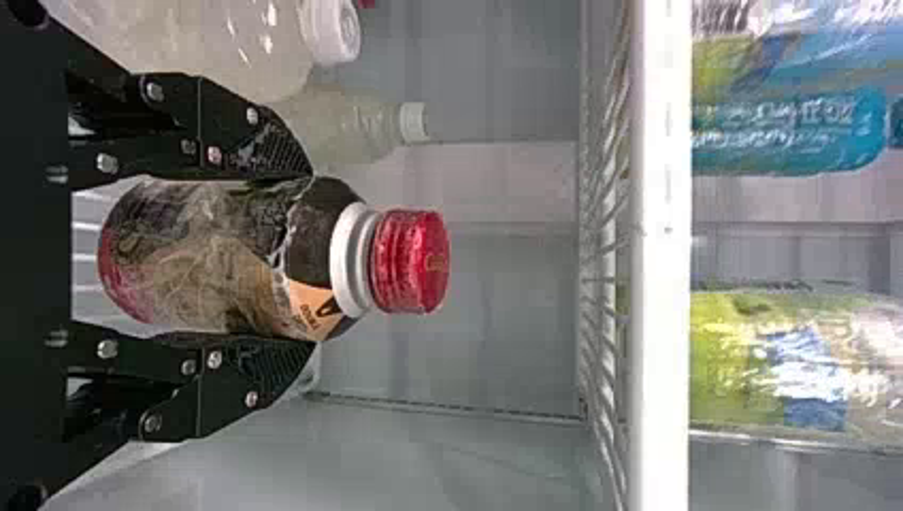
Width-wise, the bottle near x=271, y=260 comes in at 0.05 meters.
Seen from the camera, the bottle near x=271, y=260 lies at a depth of 0.16 meters.
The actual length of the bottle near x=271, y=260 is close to 0.13 meters.
